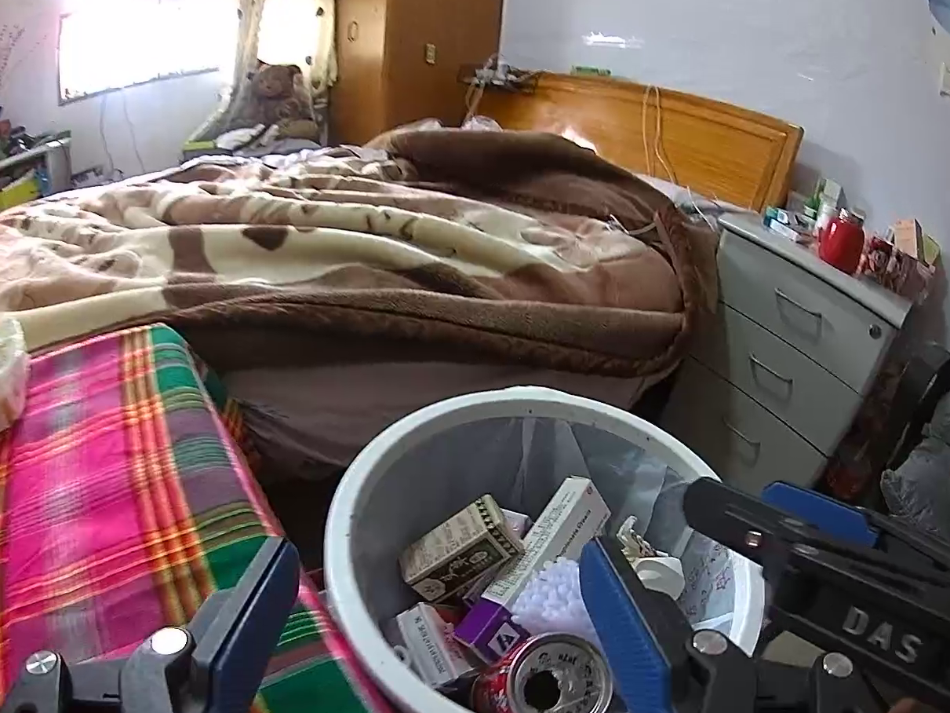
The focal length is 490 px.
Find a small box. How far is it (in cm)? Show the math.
Pixel: (476, 541)
Edge pixels: (409, 585), (506, 523)
Size in the image = √((506 - 409)² + (585 - 523)²) = 115 px
Physical size ≈ 7.0 cm
Distance = focal length · physical size / size in the image = 490 · 7.0 / 115 = 29.8 cm
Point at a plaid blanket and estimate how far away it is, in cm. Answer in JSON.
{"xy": [89, 527], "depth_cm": 21.3}
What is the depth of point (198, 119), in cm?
193.8
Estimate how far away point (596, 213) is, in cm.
88.3
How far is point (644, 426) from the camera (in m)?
0.311
